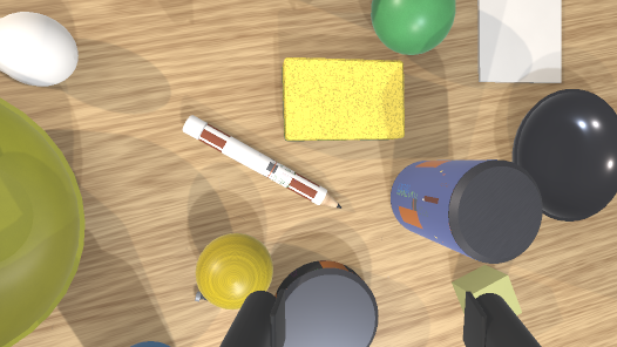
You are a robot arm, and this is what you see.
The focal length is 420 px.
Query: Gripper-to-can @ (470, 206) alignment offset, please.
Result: Right: 64mm and up: 20mm.
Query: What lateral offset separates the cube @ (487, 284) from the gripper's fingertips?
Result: Right: 108mm.
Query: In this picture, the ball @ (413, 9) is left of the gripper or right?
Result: Right.
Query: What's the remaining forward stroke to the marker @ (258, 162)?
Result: 176mm.
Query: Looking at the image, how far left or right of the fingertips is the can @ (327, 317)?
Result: Left: 27mm.
